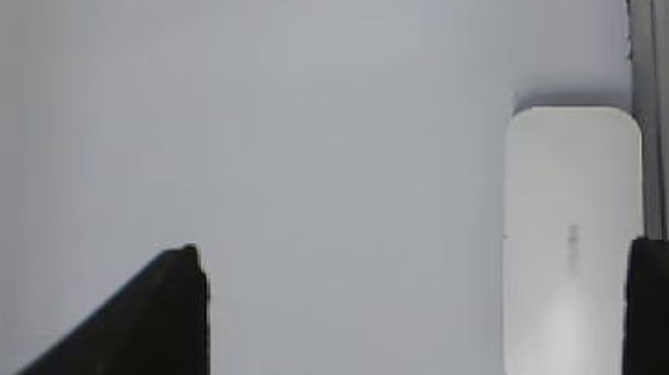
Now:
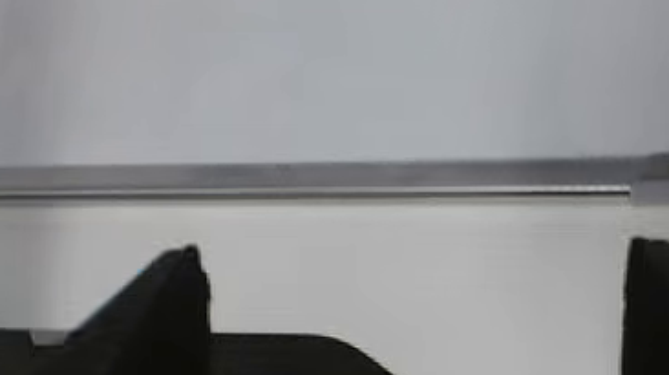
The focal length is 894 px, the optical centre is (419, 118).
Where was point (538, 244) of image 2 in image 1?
out of view
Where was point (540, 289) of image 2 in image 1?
out of view
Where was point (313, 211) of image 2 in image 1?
out of view
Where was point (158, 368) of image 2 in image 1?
on the gripper
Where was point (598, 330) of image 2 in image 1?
out of view
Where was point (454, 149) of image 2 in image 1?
out of view
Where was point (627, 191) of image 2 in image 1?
out of view
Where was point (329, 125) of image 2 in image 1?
out of view
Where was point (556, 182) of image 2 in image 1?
out of view
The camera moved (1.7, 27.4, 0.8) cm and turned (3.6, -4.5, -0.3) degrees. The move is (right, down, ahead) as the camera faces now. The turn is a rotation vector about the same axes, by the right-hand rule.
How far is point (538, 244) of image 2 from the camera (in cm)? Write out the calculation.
Match in image 1: out of view, so can't triangulate
Estimated depth ≈ 36.0 cm
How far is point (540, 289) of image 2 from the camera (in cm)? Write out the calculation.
Match in image 1: out of view, so can't triangulate
Estimated depth ≈ 35.6 cm
